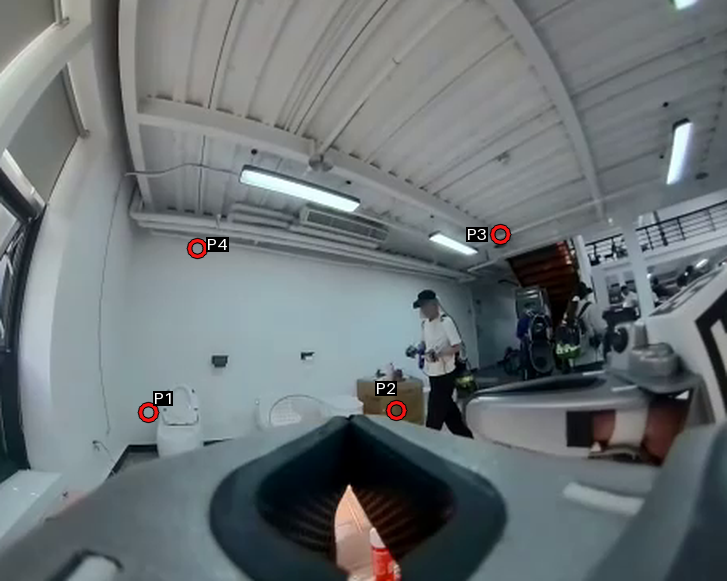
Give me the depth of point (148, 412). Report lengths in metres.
Roughly 1.87 meters.
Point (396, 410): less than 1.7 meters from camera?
No.
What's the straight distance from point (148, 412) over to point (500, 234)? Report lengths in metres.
Roughly 5.72 meters.
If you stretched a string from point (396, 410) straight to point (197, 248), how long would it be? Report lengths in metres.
Roughly 3.34 meters.
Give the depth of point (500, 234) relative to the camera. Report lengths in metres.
Roughly 4.01 meters.
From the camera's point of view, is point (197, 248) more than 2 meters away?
Yes.
